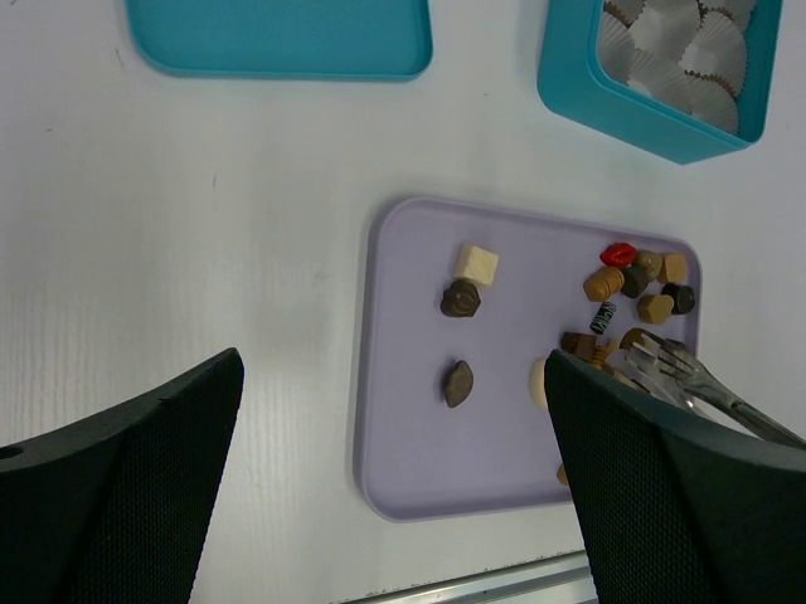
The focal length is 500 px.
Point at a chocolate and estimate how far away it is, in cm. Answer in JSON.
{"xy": [460, 298], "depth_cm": 33.6}
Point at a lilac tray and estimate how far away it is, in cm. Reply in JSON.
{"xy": [432, 459], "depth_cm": 34.7}
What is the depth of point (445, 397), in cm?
34.1
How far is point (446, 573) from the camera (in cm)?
35.7
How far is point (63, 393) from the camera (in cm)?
26.3
